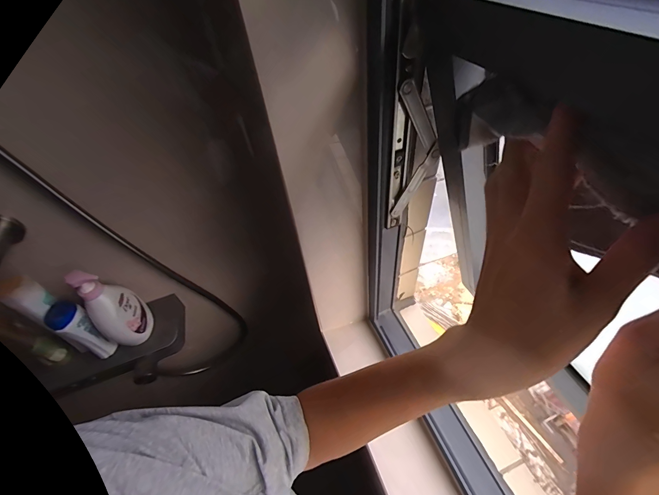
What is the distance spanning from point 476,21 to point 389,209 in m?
0.206

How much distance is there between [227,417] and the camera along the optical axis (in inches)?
11.81

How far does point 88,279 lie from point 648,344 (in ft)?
2.286

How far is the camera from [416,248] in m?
0.516

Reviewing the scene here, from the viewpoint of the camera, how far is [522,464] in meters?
0.442

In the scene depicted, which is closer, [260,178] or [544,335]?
[544,335]

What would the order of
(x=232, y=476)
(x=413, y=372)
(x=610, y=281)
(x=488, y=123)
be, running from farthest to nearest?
(x=232, y=476) → (x=413, y=372) → (x=488, y=123) → (x=610, y=281)

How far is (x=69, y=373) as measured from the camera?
0.627 metres

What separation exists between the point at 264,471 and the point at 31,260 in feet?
1.962

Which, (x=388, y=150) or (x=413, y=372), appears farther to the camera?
(x=388, y=150)

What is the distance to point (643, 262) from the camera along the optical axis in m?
0.155

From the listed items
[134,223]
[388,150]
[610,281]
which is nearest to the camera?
[610,281]

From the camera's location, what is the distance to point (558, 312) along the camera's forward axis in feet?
0.550

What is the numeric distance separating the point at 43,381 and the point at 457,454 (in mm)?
769

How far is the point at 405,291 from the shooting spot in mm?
603

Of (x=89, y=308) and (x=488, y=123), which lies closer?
(x=488, y=123)

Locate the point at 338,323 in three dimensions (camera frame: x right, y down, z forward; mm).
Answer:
(19, 148, 597)

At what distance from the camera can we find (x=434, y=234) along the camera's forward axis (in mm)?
630

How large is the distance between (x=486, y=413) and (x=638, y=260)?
43.3cm

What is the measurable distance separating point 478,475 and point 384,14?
0.569 m

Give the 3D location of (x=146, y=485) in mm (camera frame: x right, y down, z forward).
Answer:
(-137, 178, 231)

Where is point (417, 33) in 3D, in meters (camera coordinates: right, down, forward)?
(0.075, -0.182, 0.258)

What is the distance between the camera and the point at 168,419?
10.86 inches
